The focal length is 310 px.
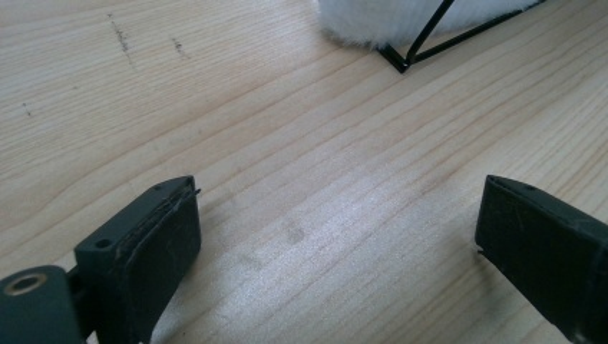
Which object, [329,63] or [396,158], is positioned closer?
[396,158]

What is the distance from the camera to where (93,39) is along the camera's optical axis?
0.143 m

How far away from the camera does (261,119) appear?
12.5 centimetres

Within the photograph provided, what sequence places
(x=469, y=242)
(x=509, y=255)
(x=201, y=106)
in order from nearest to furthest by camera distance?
(x=509, y=255) < (x=469, y=242) < (x=201, y=106)

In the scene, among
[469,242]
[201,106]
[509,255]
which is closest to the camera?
[509,255]

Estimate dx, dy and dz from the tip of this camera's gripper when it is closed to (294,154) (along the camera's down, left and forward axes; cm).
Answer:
(-1.4, 1.3, 0.5)

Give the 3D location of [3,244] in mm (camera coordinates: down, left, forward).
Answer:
(23, 97, 100)

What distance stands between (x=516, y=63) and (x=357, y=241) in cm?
11.6

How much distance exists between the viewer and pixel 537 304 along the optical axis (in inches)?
2.83

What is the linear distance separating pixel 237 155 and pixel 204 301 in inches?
2.03

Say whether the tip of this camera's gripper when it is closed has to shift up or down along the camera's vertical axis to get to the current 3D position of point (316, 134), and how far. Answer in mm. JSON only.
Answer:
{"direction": "up", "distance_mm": 23}

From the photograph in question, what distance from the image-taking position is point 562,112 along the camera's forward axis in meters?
0.131

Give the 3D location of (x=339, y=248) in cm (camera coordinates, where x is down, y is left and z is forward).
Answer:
(2.5, -1.2, 10.3)

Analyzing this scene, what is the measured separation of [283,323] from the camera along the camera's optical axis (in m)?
0.092

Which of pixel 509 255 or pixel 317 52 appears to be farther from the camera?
pixel 317 52

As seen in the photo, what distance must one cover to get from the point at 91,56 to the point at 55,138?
43 millimetres

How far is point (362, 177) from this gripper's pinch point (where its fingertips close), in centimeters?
1.3

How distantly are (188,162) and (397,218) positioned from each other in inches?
3.09

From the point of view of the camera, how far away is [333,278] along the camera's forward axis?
99 millimetres

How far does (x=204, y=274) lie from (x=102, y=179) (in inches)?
2.07

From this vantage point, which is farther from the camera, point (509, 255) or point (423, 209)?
point (423, 209)

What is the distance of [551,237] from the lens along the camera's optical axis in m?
0.067

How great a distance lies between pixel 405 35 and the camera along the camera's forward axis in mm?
138

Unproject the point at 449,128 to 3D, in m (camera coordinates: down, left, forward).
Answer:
(-0.018, -0.059, 0.126)

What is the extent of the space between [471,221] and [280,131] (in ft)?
0.252

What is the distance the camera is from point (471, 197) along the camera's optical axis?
0.112m

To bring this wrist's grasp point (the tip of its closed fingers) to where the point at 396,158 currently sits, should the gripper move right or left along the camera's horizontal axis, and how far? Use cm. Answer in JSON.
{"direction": "right", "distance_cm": 2.6}
